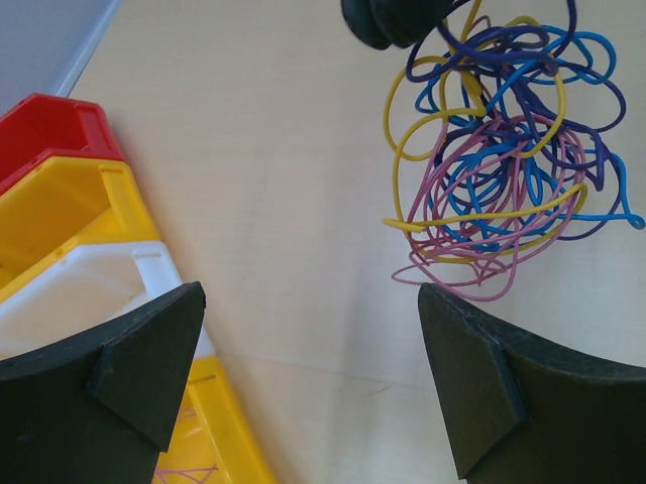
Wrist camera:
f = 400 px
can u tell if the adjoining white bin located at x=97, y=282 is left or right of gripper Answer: left
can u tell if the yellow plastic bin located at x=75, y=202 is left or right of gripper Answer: left
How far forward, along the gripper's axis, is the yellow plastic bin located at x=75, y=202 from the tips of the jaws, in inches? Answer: 8 in
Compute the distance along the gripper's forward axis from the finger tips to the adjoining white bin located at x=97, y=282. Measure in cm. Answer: 10 cm
